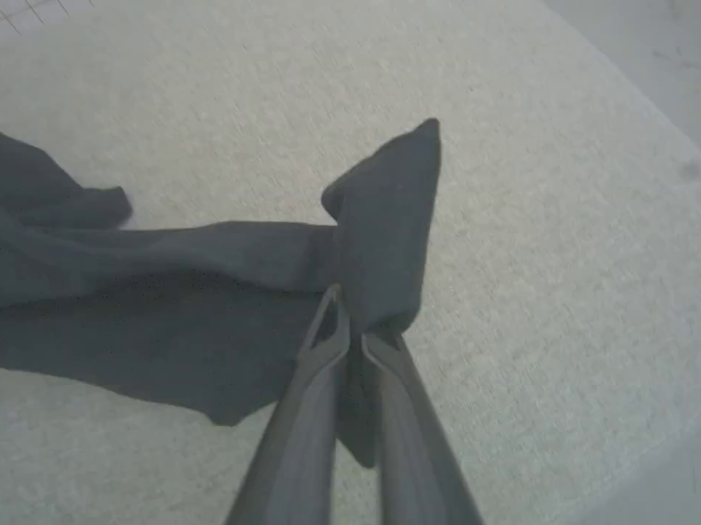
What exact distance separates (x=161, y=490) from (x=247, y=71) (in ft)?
0.878

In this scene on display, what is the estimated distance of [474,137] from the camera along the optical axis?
23.6 cm

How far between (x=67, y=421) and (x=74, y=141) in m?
0.182

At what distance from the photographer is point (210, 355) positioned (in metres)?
0.177

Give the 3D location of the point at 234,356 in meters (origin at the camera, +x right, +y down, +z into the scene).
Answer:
(-0.058, 0.047, 0.177)

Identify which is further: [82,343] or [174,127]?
[174,127]

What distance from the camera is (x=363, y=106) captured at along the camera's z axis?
0.249 meters

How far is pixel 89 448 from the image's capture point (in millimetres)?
155

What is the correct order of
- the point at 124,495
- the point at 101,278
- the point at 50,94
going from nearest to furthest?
the point at 124,495 → the point at 101,278 → the point at 50,94

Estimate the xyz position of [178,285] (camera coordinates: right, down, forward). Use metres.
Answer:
(-0.090, 0.012, 0.186)

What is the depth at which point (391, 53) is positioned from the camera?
0.275 metres

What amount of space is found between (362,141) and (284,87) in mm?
78

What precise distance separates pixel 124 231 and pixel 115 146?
0.076 m

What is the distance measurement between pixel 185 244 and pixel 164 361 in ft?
0.196

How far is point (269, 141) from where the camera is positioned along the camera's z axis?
233 mm

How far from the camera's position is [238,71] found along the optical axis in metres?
0.266

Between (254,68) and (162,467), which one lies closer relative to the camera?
(162,467)

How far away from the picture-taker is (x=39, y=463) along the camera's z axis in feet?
0.500

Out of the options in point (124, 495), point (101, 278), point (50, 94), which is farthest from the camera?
point (50, 94)

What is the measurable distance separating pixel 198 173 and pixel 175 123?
52mm

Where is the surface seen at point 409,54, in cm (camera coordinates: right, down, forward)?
(4.5, -16.0, 27.5)

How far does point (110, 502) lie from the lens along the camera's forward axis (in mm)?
148

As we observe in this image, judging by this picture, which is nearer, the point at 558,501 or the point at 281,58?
the point at 558,501
